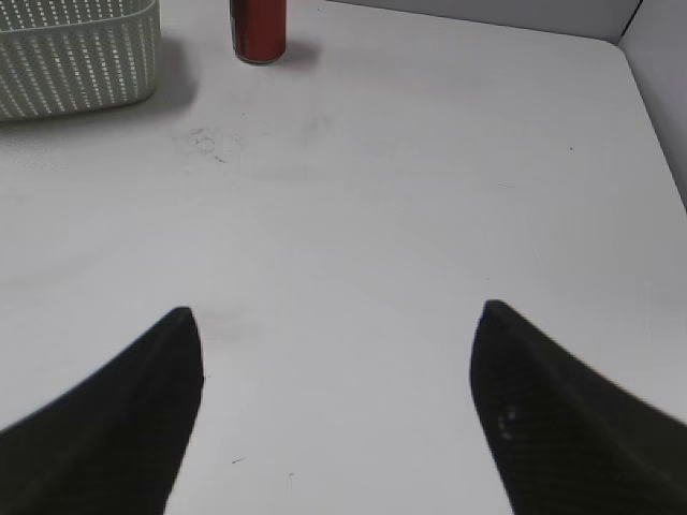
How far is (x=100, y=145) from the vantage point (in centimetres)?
44.9

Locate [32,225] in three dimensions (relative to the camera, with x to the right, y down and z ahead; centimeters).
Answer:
(-23.0, -0.9, 39.0)

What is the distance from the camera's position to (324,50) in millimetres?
562

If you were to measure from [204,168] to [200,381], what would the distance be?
34.2cm

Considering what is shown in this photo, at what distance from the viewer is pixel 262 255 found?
38.5 cm

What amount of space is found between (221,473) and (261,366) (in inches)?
2.56

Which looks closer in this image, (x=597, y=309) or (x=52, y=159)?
(x=597, y=309)

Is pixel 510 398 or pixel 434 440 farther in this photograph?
pixel 434 440

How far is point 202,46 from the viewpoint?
21.73 inches

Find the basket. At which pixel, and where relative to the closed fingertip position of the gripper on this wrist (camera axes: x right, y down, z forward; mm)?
(75, 64), offset (-214, -164, 303)

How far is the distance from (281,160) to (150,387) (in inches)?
14.67

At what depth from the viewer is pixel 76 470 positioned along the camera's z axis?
0.214 feet

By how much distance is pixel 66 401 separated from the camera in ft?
0.265

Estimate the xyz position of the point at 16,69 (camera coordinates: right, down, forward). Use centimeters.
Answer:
(-25.3, -13.0, 40.8)

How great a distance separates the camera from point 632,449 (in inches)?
2.63

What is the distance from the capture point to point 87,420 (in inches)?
2.98

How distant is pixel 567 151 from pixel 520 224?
111 mm
